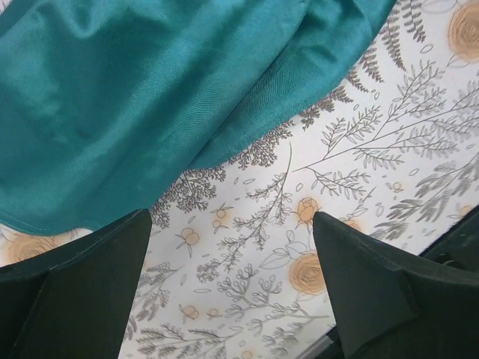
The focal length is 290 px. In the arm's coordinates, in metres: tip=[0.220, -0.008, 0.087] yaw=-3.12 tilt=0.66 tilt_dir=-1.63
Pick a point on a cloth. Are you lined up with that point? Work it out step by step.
Cloth: pixel (125, 93)
Spot straight below the gripper: (226, 184)
Gap right in the image ≈ -0.064 m
Gap up in the image ≈ 0.064 m
Image right, in the arm's axes = (cos(yaw), sin(yaw)) = (cos(-3.12), sin(-3.12)) = (-1.000, -0.022)
Image up, in the arm's axes = (-sin(yaw), cos(yaw)) = (0.022, -1.000)
Move = gap right × image right + gap up × image up = -0.064 × (-1.000, -0.022) + 0.064 × (0.022, -1.000) = (0.065, -0.063) m
Target = tip + move = (0.220, -0.008) + (0.065, -0.063) = (0.285, -0.071) m
Distance to move = √(0.065² + (-0.063)²) = 0.091 m
Lined up (within 0.02 m)? 0.091 ≥ 0.02, so no
